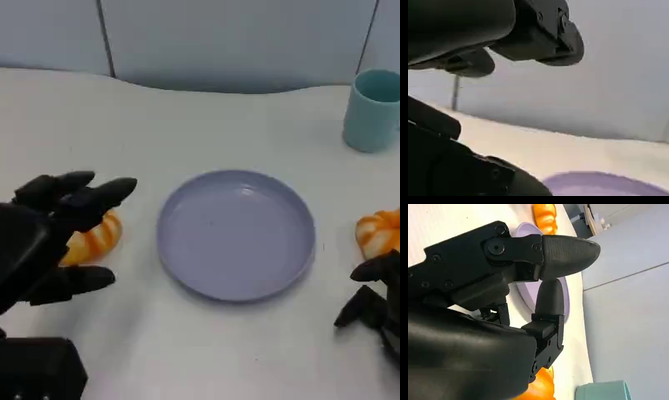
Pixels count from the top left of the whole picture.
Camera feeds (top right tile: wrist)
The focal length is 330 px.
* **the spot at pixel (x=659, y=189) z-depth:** 37.0 centimeters
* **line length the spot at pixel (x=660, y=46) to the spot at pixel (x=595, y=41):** 11.1 centimeters
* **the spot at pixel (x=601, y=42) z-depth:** 55.1 centimeters
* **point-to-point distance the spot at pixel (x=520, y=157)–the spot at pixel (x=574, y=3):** 25.9 centimeters
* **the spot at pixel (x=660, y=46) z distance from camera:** 56.4 centimeters
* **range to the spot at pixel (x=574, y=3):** 52.5 centimeters
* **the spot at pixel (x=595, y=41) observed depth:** 55.0 centimeters
